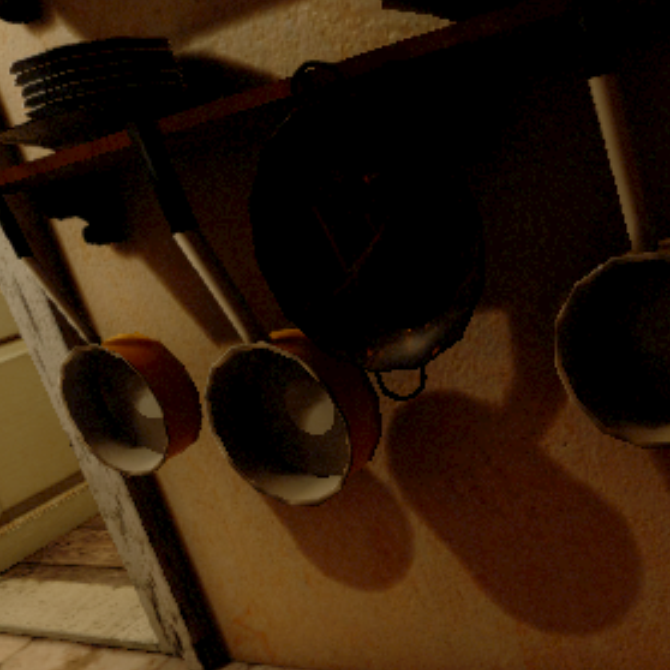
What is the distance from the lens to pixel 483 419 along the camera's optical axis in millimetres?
1275

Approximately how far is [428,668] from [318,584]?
0.30m

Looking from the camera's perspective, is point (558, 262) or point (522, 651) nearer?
point (558, 262)

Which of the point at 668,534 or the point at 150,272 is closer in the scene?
the point at 668,534

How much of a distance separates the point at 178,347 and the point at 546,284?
2.64 feet

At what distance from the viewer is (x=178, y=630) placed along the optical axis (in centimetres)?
189

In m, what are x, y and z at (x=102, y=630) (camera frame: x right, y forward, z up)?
(-0.61, 2.24, -0.82)

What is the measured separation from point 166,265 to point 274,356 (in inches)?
15.9

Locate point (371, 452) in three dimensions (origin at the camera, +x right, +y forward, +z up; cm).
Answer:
(6, 123, -19)

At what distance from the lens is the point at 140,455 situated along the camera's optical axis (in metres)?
1.51

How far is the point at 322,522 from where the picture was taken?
5.18 feet

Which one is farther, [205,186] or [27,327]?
[27,327]

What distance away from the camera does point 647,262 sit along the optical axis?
0.86 meters

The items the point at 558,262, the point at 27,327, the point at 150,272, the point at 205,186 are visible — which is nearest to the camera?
the point at 558,262

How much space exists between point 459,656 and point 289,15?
3.91ft

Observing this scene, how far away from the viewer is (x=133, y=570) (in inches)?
78.7

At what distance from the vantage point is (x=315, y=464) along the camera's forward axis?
51.7 inches

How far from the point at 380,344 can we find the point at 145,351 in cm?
53

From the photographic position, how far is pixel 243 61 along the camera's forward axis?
4.37 ft

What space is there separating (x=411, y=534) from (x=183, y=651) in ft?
2.54

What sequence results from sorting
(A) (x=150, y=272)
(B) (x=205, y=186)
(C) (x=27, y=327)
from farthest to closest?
(C) (x=27, y=327) > (A) (x=150, y=272) > (B) (x=205, y=186)

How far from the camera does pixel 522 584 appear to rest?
4.39 feet

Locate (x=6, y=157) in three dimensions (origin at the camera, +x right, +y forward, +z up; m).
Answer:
(-0.60, 1.71, 0.33)
